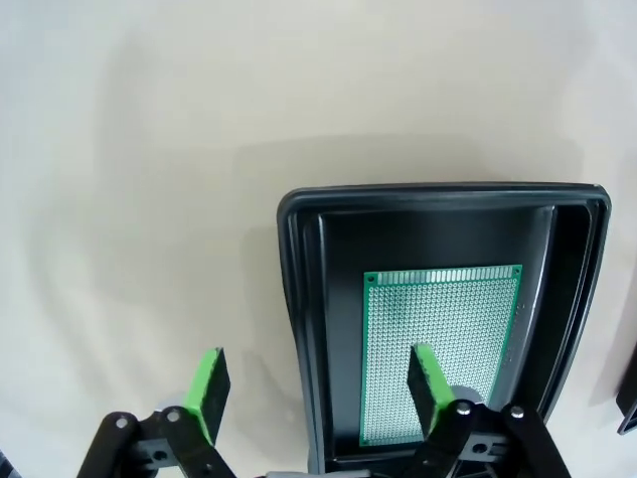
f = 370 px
- For my depth test, please say which of the surface at column 252, row 303 and the surface at column 464, row 440 is the farther object.
- The surface at column 252, row 303.
- Range to the surface at column 404, row 92, in centimetres?
- Around 13.8 cm.
- which of the surface at column 334, row 12 and the surface at column 390, row 270 does the camera see from farther away
- The surface at column 390, row 270.
- How long would a straight line from the surface at column 390, row 270 to the surface at column 404, row 92 be, in centimetres?
- Around 7.8 cm.
- Is it the surface at column 321, row 374 or the surface at column 283, row 251 that's closer to the camera?
- The surface at column 283, row 251.
